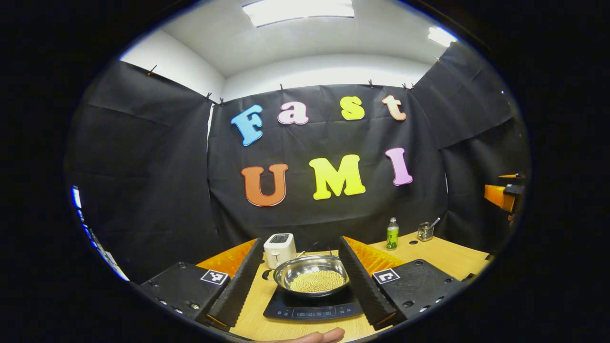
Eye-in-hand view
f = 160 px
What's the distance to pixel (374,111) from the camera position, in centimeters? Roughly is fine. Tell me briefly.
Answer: The depth at pixel (374,111) is 99 centimeters.
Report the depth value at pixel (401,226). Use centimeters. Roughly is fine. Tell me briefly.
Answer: Pixel (401,226) has a depth from the camera of 81 centimeters.
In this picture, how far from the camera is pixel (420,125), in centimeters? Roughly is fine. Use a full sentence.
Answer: As far as I can tell, pixel (420,125) is 92 centimeters from the camera.
